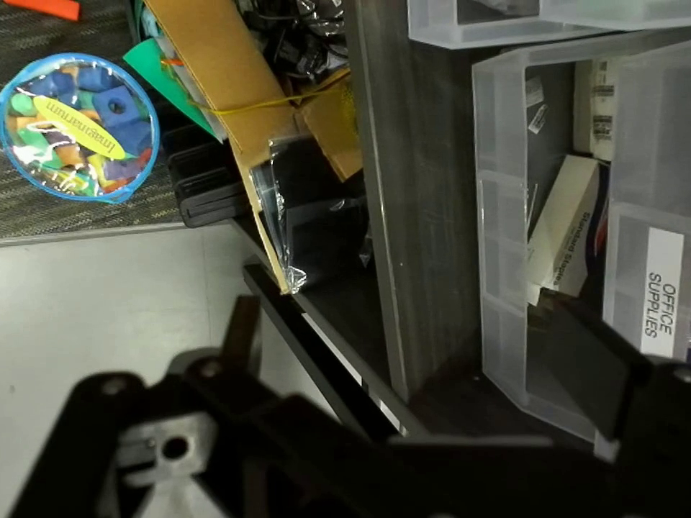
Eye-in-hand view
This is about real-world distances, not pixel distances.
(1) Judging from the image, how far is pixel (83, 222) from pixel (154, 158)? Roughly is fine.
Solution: 17 in.
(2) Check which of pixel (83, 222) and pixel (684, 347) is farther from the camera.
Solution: Pixel (83, 222).
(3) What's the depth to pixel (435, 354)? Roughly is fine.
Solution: 19 in.
